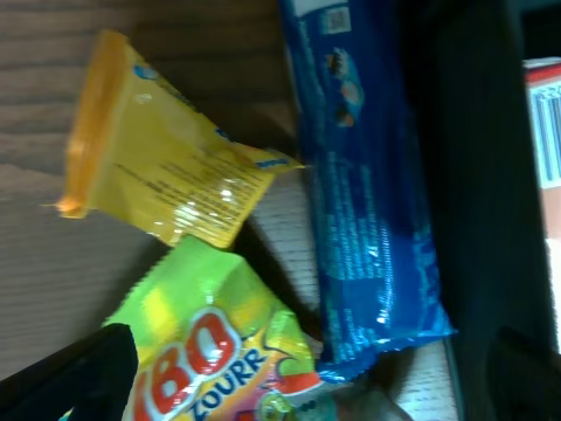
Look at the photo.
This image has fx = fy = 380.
Q1. Point [316, 318] is how far from the camera (mm)? No need to be exact. Just the number.
A1. 168

Q2. Tell me if point [402, 135] is beyond 300 millimetres from the camera.
A2. no

Q3. Point [541, 144]: less than 70 millimetres from camera?
A3. no

Q4. quick check: point [42, 48] or point [170, 188] closer to cam?
A4. point [170, 188]

Q5. camera to point [428, 278] distance pls
(Unit: mm) No need to be exact. Just the number.
A5. 123

Q6. Give me the direct distance from point [42, 48] to point [428, 278]. (Unit: mm) No need to be exact. Just the number.
A6. 163

